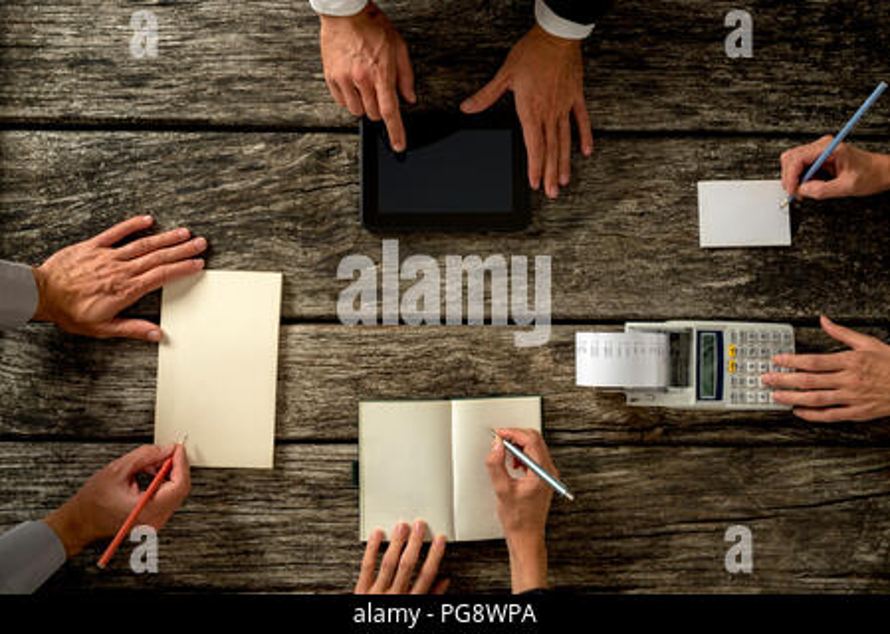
Question: Determine the length of the black tablet computer. (in millimetres)
Answer: 188

Question: is the printing calculator thinner than 46 mm across
(yes/no)
Answer: no

Question: Estimate the physical length of the printing calculator from the picture. (in millimetres)
Answer: 197

Question: Can I get the width of the black tablet computer, in millimetres?
Answer: 129

Question: Measure the black tablet computer at [445, 175] to the printing calculator at [716, 365], straight line. (in millimetres)
Answer: 376

